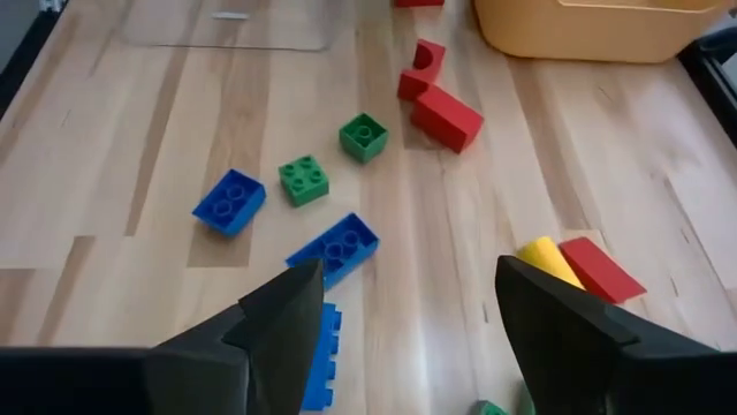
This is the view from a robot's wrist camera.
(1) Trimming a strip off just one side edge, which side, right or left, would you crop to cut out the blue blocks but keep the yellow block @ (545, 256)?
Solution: Left
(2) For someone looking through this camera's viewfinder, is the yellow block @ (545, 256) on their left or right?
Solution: Right
